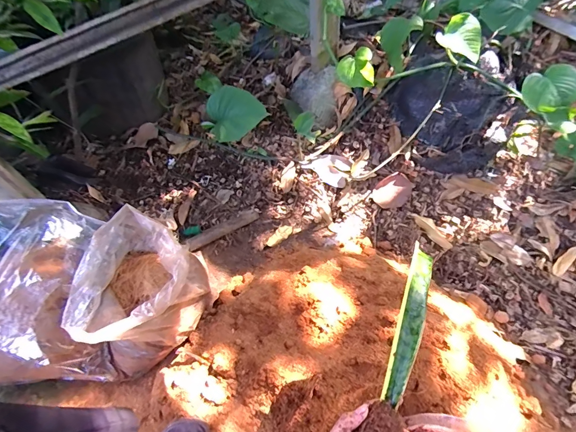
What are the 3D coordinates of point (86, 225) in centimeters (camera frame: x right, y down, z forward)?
(-44.5, 2.0, 74.0)

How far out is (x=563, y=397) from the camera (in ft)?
2.098

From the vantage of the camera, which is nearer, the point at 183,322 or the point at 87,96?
the point at 183,322

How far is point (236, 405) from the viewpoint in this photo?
636 millimetres

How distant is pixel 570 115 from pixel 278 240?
710 mm

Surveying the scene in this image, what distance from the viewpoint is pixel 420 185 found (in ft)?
2.932

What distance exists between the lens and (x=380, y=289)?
0.712 m

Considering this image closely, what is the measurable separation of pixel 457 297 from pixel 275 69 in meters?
0.893

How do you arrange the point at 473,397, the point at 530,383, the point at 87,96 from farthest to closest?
the point at 87,96, the point at 530,383, the point at 473,397

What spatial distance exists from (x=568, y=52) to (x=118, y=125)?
137.6 centimetres

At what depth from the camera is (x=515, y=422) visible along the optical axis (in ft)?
1.971

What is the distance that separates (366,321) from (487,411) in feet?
0.796

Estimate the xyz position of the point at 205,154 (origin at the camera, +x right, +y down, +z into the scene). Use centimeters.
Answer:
(-24.2, -18.1, 98.8)

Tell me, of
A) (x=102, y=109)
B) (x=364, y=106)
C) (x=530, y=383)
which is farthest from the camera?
(x=364, y=106)

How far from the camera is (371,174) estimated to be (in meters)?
0.926

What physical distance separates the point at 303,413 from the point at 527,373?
1.472 feet

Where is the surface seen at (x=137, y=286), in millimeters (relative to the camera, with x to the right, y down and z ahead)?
(-277, 129, 616)

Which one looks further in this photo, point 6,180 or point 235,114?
point 235,114

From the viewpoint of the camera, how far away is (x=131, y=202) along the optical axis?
0.892 metres

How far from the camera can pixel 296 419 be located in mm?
600

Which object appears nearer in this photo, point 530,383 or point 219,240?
point 530,383

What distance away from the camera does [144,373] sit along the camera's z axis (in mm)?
668

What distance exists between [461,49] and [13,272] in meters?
1.027
